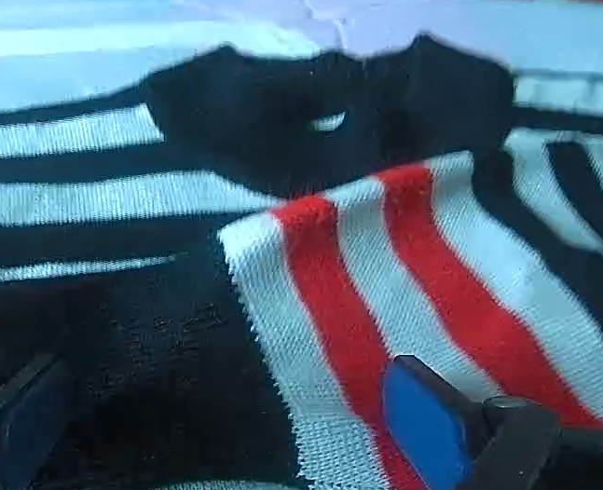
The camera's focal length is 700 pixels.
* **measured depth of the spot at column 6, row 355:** 15 centimeters.
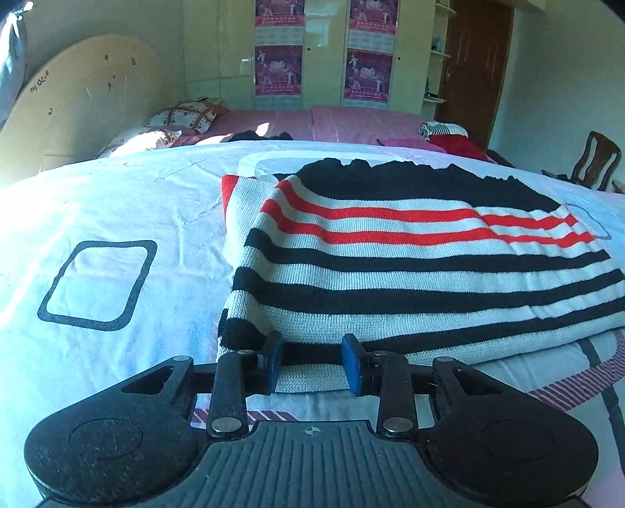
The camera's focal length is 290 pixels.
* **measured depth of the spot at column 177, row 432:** 6 centimeters.
